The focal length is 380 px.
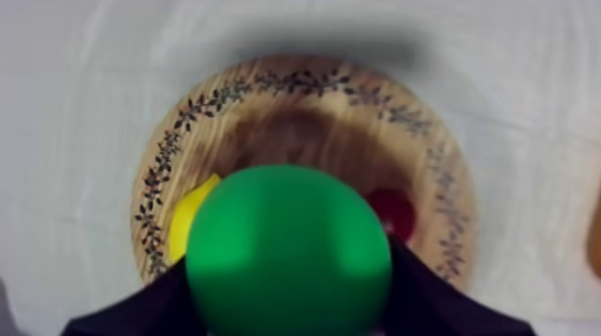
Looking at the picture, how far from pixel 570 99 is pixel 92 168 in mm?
472

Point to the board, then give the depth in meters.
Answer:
(305, 85), 0.308 meters

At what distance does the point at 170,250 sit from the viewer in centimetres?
30.5

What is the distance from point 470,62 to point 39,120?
0.449m

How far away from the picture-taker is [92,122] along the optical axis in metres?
0.346

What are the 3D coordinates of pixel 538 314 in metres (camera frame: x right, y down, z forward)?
(0.232, 0.145, 0.301)

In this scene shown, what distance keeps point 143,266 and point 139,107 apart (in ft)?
0.498

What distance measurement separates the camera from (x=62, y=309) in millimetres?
375

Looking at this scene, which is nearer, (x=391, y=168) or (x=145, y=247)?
(x=391, y=168)

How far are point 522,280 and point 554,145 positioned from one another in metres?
0.128

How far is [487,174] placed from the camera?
301 millimetres

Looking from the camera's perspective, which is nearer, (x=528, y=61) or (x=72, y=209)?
(x=528, y=61)

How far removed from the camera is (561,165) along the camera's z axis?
0.957 ft

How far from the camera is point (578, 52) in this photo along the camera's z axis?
28.2 cm

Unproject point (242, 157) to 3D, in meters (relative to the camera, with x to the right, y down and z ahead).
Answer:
(-0.050, -0.009, 0.325)

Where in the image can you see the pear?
[287,255]

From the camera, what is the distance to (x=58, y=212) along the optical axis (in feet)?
1.190

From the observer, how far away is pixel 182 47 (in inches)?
12.90
